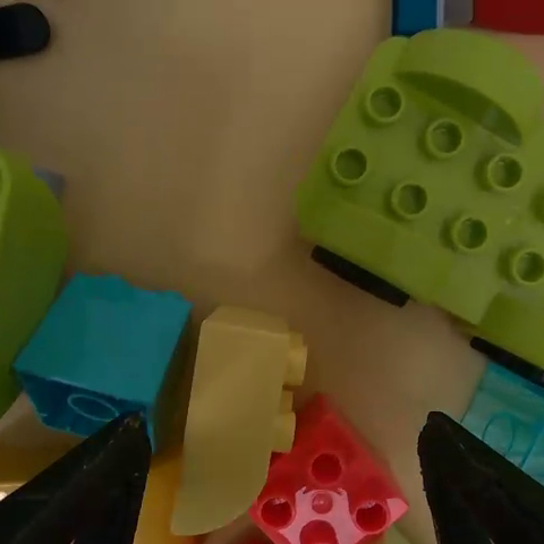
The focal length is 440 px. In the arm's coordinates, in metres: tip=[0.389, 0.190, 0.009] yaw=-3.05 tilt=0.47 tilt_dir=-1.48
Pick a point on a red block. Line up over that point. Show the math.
Red block: pixel (328, 482)
Going straight down, the gripper lands at: (281, 431)
Error right in the image ~ 0.011 m
Error up in the image ~ -0.016 m
Image right, in the arm's axes = (cos(yaw), sin(yaw)) = (cos(-3.05), sin(-3.05)) = (-0.996, -0.091)
Image up, in the arm's axes = (-sin(yaw), cos(yaw)) = (0.091, -0.996)
Move = error right * image right + error up * image up = 0.011 * (-0.996, -0.091) + (-0.016) * (0.091, -0.996) = (-0.012, 0.015) m
New position = tip + move = (0.389, 0.190) + (-0.012, 0.015) = (0.377, 0.205) m
Distance to move = sqrt((-0.012)**2 + 0.015**2) = 0.019 m
Lined up already (within 0.02 m)? 0.019 < 0.02, so yes
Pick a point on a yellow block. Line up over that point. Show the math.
Yellow block: pixel (230, 418)
Going straight down, the gripper lands at: (281, 431)
Error right in the image ~ -0.012 m
Error up in the image ~ 0.003 m
Image right, in the arm's axes = (cos(yaw), sin(yaw)) = (cos(-3.05), sin(-3.05)) = (-0.996, -0.091)
Image up, in the arm's axes = (-sin(yaw), cos(yaw)) = (0.091, -0.996)
Move = error right * image right + error up * image up = -0.012 * (-0.996, -0.091) + 0.003 * (0.091, -0.996) = (0.012, -0.002) m
New position = tip + move = (0.389, 0.190) + (0.012, -0.002) = (0.401, 0.188) m
Distance to move = sqrt(0.012**2 + (-0.002)**2) = 0.012 m
Lined up already (within 0.02 m)? 0.012 < 0.02, so yes
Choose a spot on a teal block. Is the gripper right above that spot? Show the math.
Teal block: pixel (104, 346)
Going straight down, the gripper lands at: (281, 431)
Error right in the image ~ -0.044 m
Error up in the image ~ 0.018 m
Image right, in the arm's axes = (cos(yaw), sin(yaw)) = (cos(-3.05), sin(-3.05)) = (-0.996, -0.091)
Image up, in the arm's axes = (-sin(yaw), cos(yaw)) = (0.091, -0.996)
Move = error right * image right + error up * image up = -0.044 * (-0.996, -0.091) + 0.018 * (0.091, -0.996) = (0.045, -0.014) m
New position = tip + move = (0.389, 0.190) + (0.045, -0.014) = (0.434, 0.176) m
Distance to move = sqrt(0.045**2 + (-0.014)**2) = 0.047 m
Lined up (within 0.02 m)? 0.047 >= 0.02, so no
